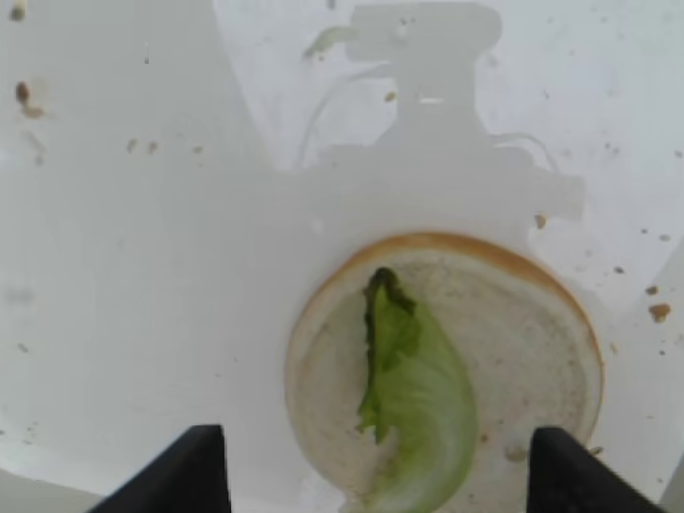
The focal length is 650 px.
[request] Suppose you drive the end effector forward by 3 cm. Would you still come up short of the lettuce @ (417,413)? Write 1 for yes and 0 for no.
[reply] 1
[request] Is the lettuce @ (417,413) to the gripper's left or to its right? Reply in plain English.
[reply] Horizontally, the lettuce @ (417,413) is offset from the gripper to the right.
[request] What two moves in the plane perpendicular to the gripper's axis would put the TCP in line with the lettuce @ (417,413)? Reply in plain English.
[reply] Aligning the claw with the lettuce @ (417,413) in the tool frame takes 1.2 cm to the right and 2.7 cm down.
